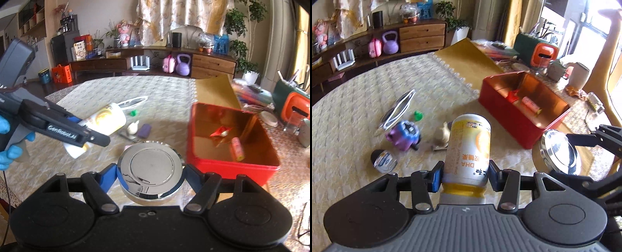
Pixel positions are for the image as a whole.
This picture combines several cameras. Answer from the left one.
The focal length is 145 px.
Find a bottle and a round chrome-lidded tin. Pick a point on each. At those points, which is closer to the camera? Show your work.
Bottle: pixel (104, 120), depth ≈ 21.0 cm
Round chrome-lidded tin: pixel (152, 170), depth ≈ 13.0 cm
Compare the depths: 13.0 < 21.0
Closer: round chrome-lidded tin
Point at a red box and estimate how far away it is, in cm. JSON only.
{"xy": [232, 164], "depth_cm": 19.6}
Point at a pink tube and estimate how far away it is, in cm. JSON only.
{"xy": [237, 149], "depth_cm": 27.5}
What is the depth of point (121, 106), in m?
0.443
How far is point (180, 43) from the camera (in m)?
1.621
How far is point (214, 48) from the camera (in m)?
1.514
